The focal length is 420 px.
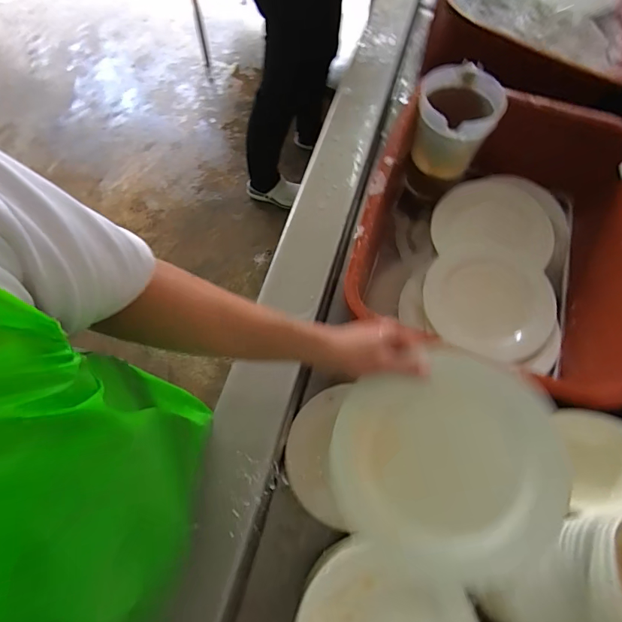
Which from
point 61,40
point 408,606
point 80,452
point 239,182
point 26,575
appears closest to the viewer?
point 26,575

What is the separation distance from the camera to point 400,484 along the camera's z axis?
1.879ft

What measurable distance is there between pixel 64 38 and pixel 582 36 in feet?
7.21

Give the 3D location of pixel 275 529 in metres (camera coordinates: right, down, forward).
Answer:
(-0.060, 0.365, 0.700)

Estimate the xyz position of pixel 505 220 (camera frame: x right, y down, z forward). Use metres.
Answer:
(0.387, -0.181, 0.838)

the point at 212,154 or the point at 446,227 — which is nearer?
the point at 446,227

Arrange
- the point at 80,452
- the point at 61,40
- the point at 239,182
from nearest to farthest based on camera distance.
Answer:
the point at 80,452 < the point at 239,182 < the point at 61,40

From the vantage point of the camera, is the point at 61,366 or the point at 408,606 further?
the point at 408,606

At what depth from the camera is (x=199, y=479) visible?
554 mm

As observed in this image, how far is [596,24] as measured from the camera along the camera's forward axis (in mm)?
892

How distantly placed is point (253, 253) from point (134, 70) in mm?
1092

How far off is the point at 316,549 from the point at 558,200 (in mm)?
813

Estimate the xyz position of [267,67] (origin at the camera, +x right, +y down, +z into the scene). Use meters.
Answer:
(-0.140, -0.779, 1.342)

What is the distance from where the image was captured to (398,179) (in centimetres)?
88.2

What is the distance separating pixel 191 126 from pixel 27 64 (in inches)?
32.01

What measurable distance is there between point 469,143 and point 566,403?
18.39 inches

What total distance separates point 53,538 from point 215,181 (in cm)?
167.6

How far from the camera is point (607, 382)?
557 mm

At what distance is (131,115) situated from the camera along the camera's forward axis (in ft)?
6.09

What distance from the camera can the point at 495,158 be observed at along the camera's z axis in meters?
0.86

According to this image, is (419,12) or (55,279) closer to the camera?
(55,279)

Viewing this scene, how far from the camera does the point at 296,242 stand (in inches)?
29.69

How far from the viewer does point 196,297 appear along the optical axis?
44.6cm
